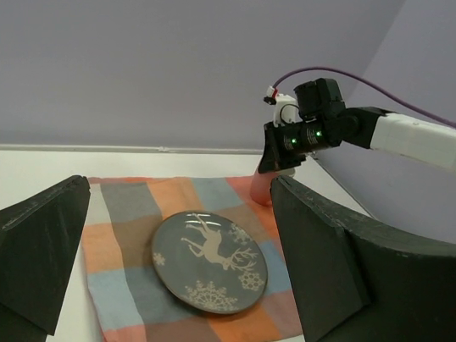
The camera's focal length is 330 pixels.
How far away is the checkered cloth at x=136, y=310 from the hand's fingertips (inches)?

about 15.8 in

